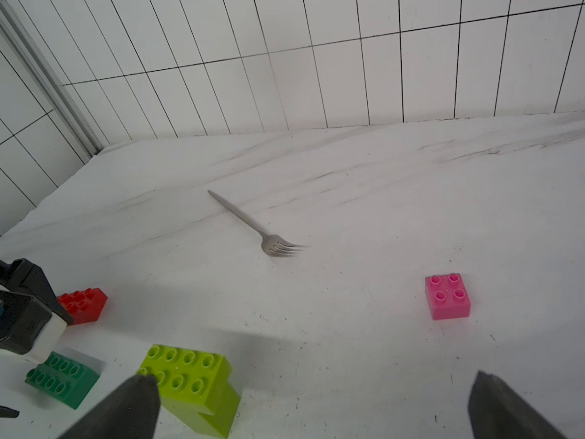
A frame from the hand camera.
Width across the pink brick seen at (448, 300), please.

3.5 centimetres.

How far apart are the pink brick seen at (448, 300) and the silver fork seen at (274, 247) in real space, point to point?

20.9 centimetres.

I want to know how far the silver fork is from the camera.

41.1 centimetres.

